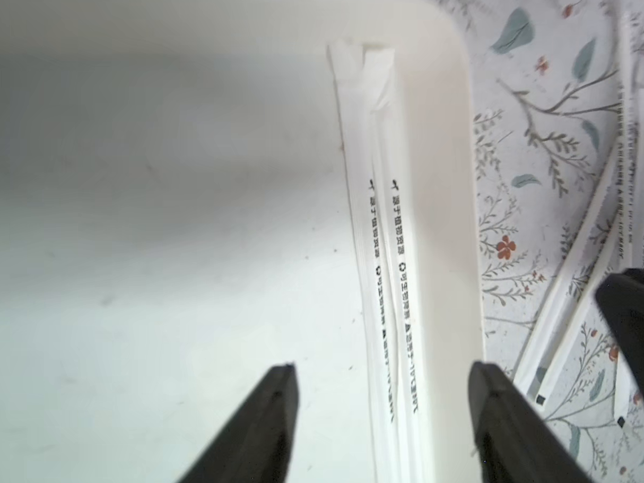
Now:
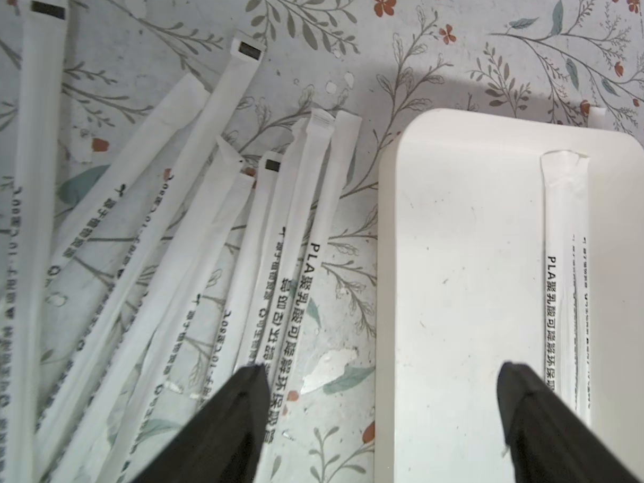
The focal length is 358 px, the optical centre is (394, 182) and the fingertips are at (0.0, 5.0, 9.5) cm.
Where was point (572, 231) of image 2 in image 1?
[368, 173]
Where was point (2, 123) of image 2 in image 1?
out of view
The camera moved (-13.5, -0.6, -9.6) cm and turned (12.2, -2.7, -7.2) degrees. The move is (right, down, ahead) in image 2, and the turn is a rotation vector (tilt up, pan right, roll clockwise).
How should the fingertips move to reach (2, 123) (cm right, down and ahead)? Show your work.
Same point in image 1: out of view, so can't triangulate
Estimated depth: about 13.7 cm
Right of the camera: about -15.0 cm
Down from the camera: about -2.1 cm
From the fingertips = (right, down, depth) - fingertips = (-15.0, -2.1, 13.7) - (0.0, 5.0, 9.5) = (-15.0, -7.1, 4.2) cm
Would the fingertips close on that exact spot? no
